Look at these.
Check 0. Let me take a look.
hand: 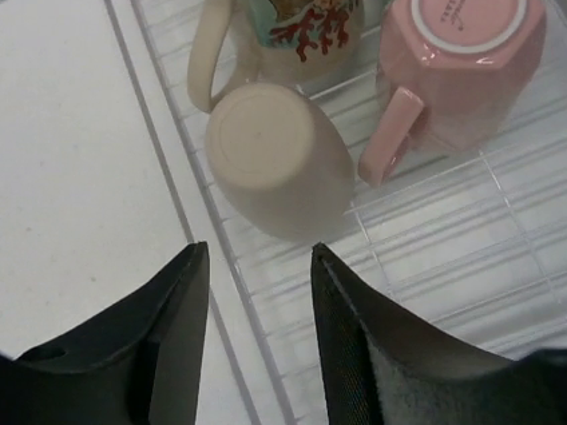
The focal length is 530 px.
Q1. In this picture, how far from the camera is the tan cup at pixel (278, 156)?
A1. 23.9 centimeters

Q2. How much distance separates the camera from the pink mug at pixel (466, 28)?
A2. 22.4 centimeters

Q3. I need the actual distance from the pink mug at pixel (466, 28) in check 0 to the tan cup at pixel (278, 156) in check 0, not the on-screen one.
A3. 9.8 centimeters

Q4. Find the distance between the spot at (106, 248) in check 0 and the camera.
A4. 40.9 centimeters

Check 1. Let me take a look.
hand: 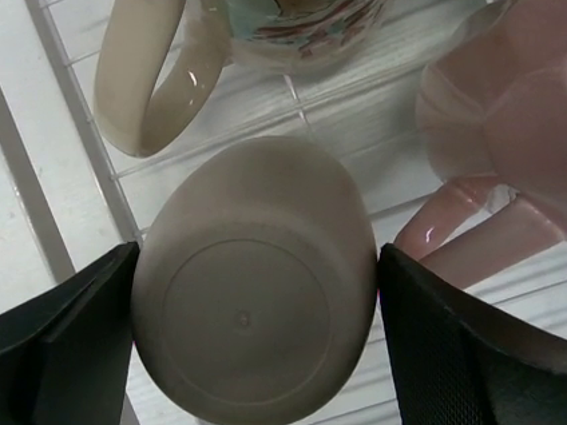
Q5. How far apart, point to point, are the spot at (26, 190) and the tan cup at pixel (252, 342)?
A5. 20.2 centimeters

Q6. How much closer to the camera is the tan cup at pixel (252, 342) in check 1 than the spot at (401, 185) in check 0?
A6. 25.5 centimeters

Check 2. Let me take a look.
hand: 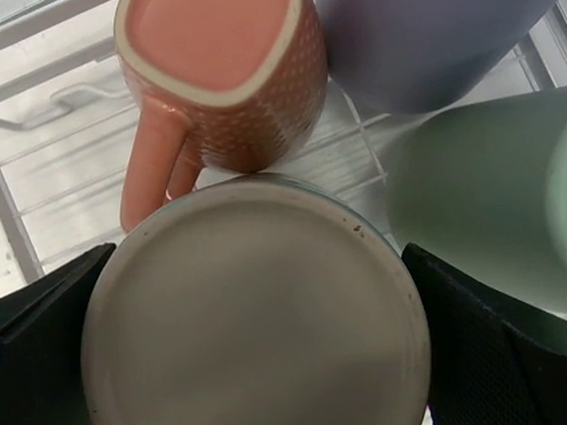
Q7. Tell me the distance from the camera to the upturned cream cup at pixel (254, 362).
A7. 10.5 centimeters

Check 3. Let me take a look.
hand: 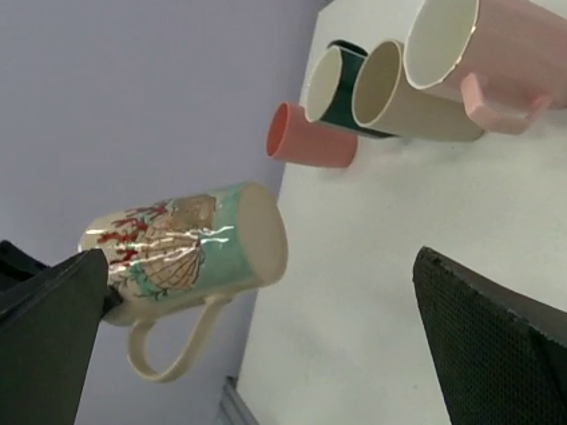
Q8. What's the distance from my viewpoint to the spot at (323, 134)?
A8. 67.3 centimeters

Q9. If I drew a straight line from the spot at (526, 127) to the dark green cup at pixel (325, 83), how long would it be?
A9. 24.6 centimeters

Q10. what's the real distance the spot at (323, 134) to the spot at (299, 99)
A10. 34.4 centimeters

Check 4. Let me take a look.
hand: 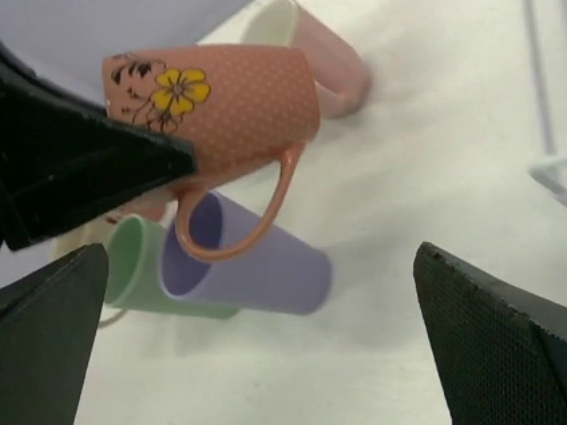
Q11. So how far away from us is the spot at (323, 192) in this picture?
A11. 49.7 centimeters

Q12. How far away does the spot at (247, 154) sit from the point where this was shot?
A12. 25.5 centimeters

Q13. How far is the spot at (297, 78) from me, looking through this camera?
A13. 26.0 centimeters

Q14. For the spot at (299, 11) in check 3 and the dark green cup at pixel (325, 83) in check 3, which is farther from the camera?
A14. the spot at (299, 11) in check 3

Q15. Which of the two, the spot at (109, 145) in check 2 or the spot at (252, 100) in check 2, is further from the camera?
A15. the spot at (109, 145) in check 2

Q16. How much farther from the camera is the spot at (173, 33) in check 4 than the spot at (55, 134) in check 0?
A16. 42.8 centimeters

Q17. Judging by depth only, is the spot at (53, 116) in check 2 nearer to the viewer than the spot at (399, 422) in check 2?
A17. no

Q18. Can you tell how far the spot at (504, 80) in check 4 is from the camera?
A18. 39.1 centimeters

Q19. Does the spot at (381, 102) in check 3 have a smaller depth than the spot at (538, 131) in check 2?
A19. no

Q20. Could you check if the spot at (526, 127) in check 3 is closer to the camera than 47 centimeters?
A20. yes

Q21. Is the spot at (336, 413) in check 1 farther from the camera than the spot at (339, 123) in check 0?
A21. no

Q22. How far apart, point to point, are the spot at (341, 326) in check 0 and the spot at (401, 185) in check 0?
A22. 29.0 centimeters

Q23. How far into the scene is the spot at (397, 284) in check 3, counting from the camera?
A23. 54.7 centimeters

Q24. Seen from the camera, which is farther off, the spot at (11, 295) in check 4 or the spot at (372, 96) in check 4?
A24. the spot at (372, 96) in check 4

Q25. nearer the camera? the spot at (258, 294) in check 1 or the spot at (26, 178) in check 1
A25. the spot at (258, 294) in check 1

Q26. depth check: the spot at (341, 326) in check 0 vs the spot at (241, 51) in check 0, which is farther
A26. the spot at (241, 51) in check 0

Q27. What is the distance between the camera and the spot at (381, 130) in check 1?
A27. 25.5 centimeters

